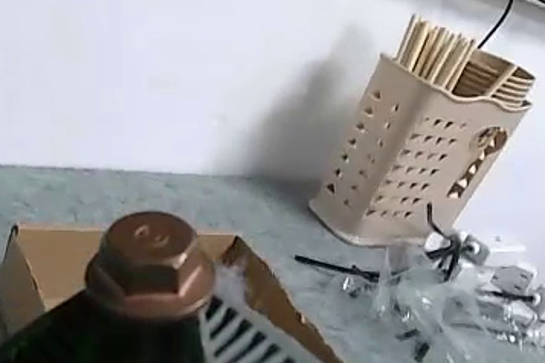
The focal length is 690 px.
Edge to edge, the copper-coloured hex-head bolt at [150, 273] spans 2.1 cm.
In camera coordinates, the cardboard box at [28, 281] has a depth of 34.4 cm.
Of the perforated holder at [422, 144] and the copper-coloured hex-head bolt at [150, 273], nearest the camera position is the copper-coloured hex-head bolt.
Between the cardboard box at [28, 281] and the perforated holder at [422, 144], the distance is 37.7 cm.
